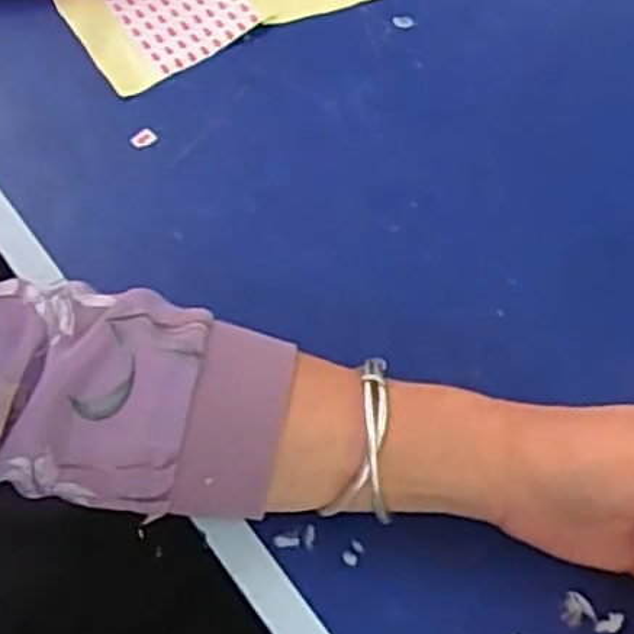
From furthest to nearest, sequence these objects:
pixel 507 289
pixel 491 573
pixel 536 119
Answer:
pixel 536 119 → pixel 507 289 → pixel 491 573

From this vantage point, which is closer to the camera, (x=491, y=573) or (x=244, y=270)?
(x=491, y=573)

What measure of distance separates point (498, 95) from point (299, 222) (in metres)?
0.15

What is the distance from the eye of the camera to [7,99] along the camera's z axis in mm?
492

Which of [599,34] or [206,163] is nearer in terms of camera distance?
[206,163]

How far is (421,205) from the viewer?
470 millimetres

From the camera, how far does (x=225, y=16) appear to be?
0.52 m

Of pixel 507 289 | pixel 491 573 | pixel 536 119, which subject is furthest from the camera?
pixel 536 119

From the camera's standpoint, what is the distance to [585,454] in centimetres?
32.9

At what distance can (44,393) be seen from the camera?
0.35 metres

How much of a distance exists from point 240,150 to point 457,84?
0.14 m

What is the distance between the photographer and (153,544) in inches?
18.64

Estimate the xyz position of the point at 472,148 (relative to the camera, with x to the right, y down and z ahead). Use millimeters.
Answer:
(87, -95, 489)

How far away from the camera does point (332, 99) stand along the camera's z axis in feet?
1.62

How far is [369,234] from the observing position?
46.0 cm

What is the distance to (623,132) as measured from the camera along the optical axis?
497 mm

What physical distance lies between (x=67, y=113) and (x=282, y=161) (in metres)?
0.13

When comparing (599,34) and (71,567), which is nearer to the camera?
(71,567)

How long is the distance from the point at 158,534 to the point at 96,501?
0.11 m

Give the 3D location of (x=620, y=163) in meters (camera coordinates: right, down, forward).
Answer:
(0.169, -0.087, 0.492)

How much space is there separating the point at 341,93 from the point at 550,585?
0.914 feet

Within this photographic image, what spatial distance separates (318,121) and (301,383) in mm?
183

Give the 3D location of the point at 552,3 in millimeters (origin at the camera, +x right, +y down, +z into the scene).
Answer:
(146, -195, 538)
